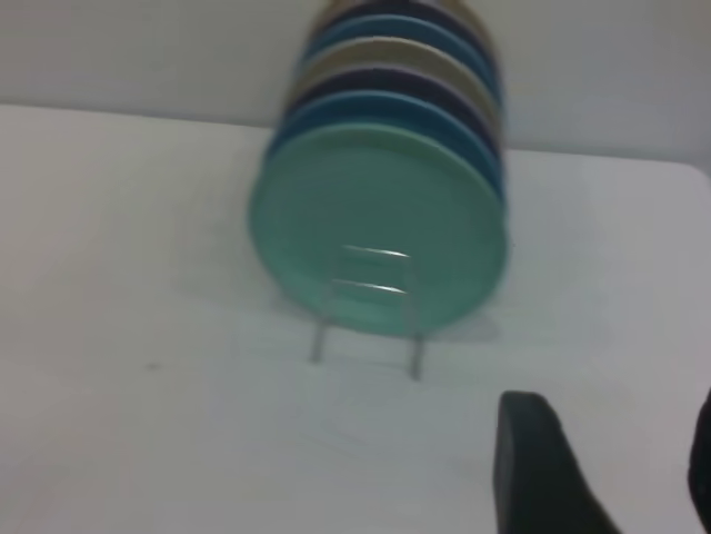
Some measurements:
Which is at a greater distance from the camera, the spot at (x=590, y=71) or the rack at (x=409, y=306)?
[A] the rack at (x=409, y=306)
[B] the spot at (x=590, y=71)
B
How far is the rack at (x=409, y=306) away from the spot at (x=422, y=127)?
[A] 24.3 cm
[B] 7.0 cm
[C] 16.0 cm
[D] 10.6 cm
C
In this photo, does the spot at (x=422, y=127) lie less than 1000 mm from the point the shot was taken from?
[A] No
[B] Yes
B
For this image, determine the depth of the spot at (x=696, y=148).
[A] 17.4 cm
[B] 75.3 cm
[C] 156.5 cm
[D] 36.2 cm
B
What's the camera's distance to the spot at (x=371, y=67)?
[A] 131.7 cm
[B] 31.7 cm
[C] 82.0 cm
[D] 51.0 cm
D
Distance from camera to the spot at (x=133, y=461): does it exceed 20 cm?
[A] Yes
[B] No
A
